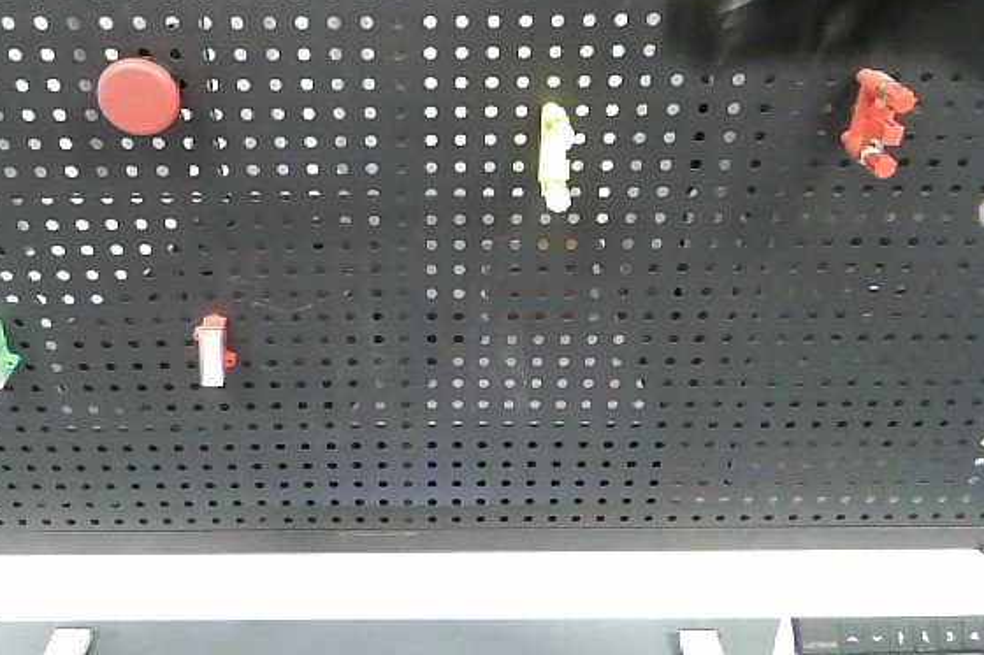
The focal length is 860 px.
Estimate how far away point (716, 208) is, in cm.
47.7
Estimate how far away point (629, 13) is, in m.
0.428
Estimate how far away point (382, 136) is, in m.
0.455
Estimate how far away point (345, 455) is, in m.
0.547
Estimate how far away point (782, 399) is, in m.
0.531
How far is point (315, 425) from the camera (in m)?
0.539
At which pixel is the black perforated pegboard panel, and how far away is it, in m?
(276, 183), 0.464 m
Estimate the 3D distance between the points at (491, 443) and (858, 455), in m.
0.235
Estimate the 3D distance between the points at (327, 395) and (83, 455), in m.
0.165
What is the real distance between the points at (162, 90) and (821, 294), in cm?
38.1
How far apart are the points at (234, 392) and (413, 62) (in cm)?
23.3
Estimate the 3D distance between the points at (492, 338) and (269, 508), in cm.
19.6
